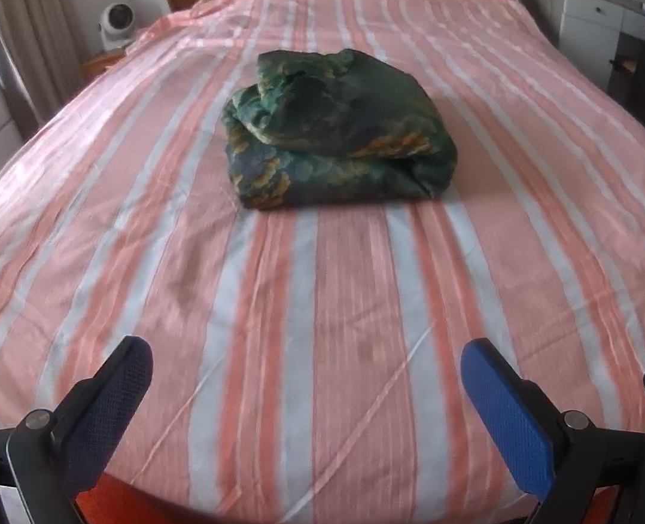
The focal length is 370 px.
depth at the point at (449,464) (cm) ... 23.3
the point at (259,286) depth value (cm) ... 35.6
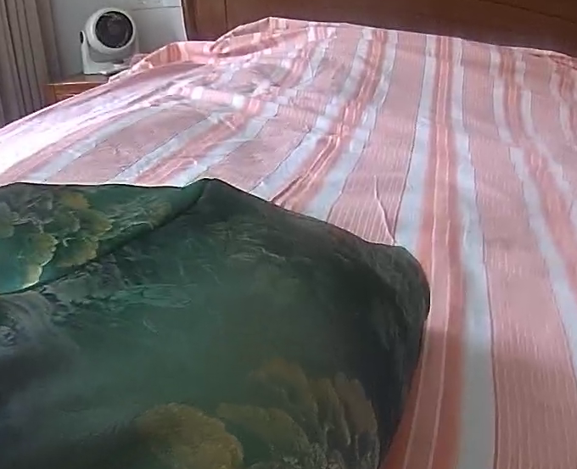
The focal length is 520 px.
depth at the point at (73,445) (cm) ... 15.7
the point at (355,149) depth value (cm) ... 88.5
